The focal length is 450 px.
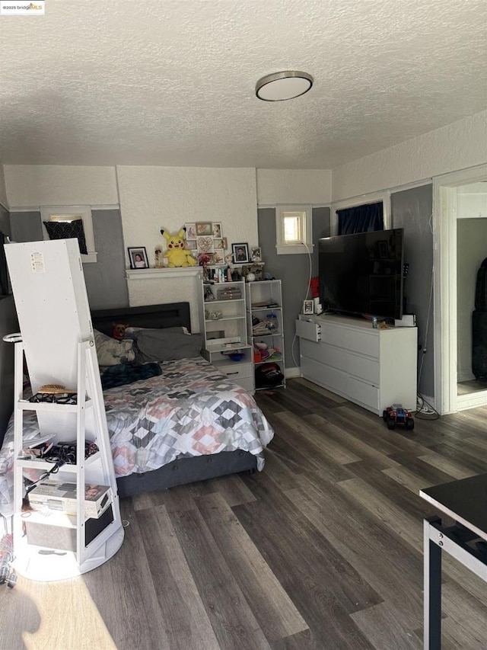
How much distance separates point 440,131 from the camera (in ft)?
12.5

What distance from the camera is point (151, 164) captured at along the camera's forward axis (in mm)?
4680

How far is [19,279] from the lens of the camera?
2.29 metres

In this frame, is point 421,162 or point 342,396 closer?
point 421,162

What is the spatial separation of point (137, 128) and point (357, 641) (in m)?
3.41

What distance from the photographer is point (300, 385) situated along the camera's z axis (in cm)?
538

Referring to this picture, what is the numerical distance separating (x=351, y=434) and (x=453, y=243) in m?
1.92

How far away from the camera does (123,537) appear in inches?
99.6

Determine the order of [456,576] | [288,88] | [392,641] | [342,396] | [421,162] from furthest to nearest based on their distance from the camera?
[342,396] → [421,162] → [288,88] → [456,576] → [392,641]

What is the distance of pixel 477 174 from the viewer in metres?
3.54

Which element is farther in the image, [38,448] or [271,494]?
[271,494]

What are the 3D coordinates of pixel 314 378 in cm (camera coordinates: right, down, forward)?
(85, 64, 538)

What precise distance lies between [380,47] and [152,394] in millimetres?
2528

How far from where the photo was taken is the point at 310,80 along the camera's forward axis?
256cm

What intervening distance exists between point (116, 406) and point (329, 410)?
227cm

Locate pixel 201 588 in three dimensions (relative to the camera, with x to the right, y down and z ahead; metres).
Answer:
(-0.20, 1.24, 2.12)

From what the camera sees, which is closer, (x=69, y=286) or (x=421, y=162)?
(x=69, y=286)

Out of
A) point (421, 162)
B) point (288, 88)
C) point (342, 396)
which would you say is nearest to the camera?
point (288, 88)

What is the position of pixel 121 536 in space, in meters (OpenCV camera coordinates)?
(-0.69, 1.18, 2.52)

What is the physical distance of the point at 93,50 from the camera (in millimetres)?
2135

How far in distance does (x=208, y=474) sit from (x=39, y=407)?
126 cm

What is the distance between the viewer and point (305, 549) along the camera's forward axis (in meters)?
2.37

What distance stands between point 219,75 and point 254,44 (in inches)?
15.2
